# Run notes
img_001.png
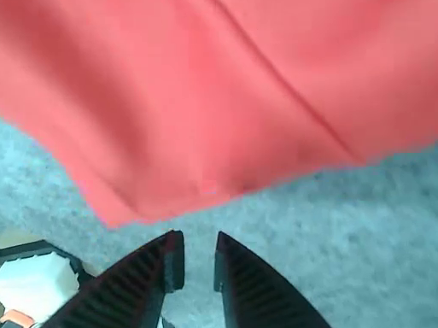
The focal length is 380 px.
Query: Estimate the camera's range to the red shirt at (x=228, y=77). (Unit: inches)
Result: 4.3 inches
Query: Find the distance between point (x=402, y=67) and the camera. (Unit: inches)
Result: 3.7 inches
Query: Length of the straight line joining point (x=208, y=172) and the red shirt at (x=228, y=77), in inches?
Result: 1.5 inches
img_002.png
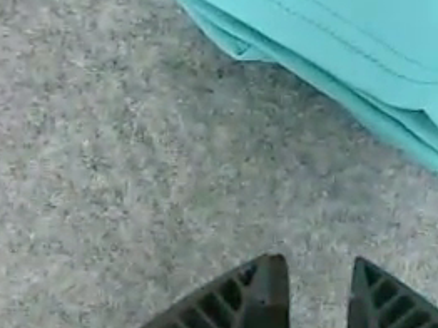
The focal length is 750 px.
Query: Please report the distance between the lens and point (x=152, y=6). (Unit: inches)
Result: 11.2 inches
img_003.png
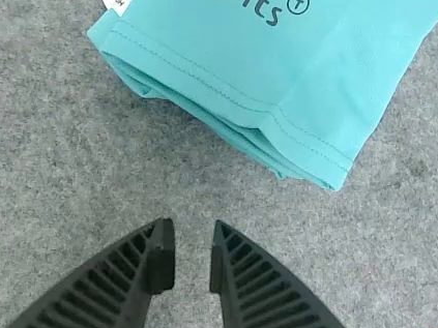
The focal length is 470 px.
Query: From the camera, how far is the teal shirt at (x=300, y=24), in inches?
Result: 9.4 inches
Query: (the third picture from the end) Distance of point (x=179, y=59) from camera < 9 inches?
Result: yes
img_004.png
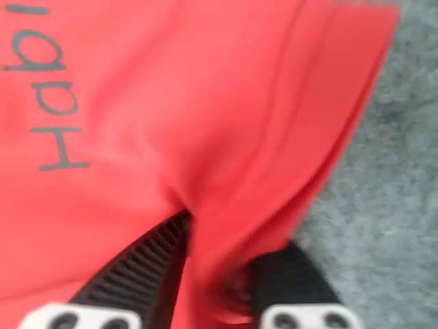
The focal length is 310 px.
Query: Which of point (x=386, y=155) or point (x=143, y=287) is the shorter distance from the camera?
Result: point (x=143, y=287)
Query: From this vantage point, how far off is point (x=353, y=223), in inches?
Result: 4.8 inches
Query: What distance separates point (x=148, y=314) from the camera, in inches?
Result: 3.1 inches
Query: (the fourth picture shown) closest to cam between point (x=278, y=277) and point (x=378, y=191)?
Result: point (x=278, y=277)
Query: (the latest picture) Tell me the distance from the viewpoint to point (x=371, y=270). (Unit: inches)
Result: 5.1 inches
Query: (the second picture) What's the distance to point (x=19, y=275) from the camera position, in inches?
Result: 10.8 inches
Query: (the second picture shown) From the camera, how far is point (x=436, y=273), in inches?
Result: 11.0 inches
